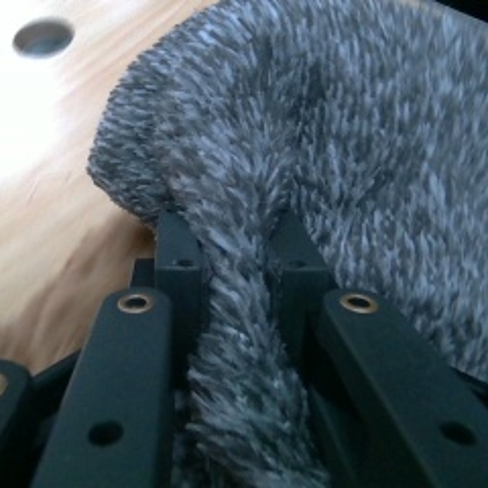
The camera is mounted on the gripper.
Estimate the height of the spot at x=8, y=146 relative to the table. 0.0 cm
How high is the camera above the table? 22.2 cm
